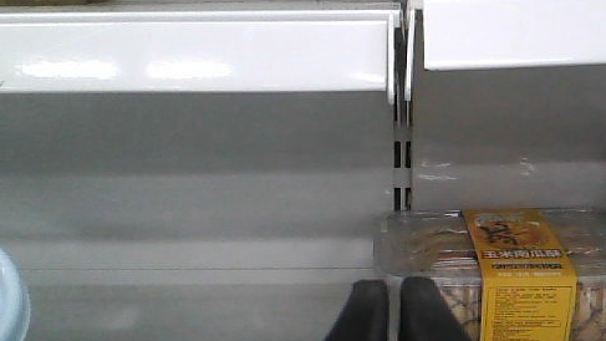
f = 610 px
Question: Left or right of the gripper: the box @ (417,243)?
Answer: Right.

Question: I'd like the distance from the camera to the box @ (417,243). Give it in m.
Answer: Roughly 0.545 m.

